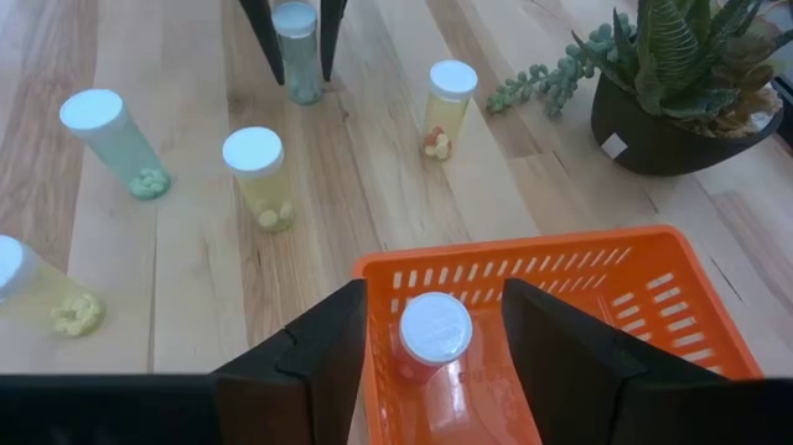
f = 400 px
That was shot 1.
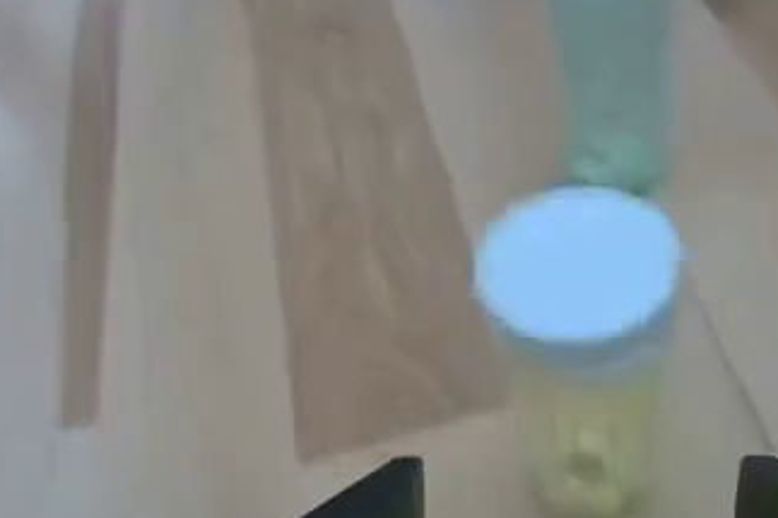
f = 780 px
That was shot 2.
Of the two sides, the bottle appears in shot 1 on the left.
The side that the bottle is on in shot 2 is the right.
